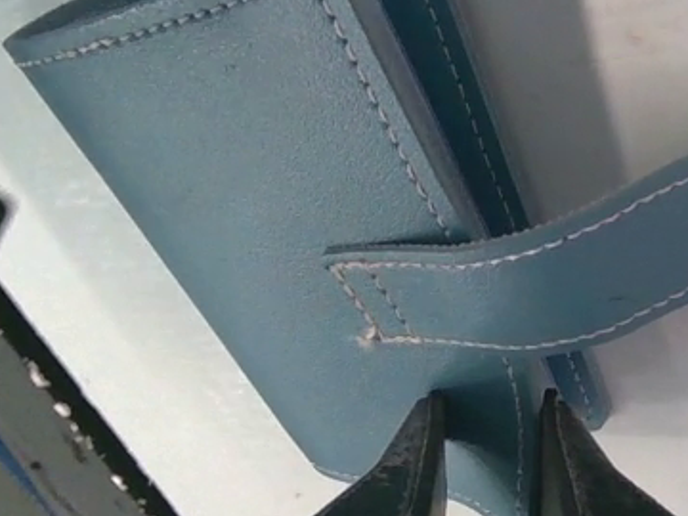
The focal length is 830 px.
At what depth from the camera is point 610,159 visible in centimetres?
12.4

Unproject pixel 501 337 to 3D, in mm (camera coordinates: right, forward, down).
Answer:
(24, 120, 12)

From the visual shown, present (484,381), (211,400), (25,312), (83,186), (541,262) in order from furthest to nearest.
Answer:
(25,312), (211,400), (83,186), (484,381), (541,262)

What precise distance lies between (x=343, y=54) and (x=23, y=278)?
0.167 metres

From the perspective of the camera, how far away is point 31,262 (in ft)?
0.792

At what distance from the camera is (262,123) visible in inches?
4.91

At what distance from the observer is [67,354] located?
263mm

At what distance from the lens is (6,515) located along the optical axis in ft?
1.208

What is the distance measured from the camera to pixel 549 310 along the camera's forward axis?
4.51 inches

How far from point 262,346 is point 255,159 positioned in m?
0.047

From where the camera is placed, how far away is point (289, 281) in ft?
0.477

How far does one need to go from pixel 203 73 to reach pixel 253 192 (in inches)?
0.78

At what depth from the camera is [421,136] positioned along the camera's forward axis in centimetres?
11.2

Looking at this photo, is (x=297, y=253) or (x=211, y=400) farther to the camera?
(x=211, y=400)

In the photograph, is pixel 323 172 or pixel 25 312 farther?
pixel 25 312

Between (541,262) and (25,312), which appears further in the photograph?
(25,312)

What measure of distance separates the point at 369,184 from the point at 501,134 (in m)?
0.027

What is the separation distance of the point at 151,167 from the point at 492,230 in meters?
0.057

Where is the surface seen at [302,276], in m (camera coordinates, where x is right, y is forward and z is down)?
(-0.006, 0.142, 0.003)

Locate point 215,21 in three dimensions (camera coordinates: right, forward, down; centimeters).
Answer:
(-1.6, 11.8, -3.1)

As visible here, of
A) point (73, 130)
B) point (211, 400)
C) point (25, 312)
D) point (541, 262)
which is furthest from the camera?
point (25, 312)

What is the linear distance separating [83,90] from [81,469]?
19.9 centimetres

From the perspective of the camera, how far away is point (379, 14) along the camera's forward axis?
108 mm
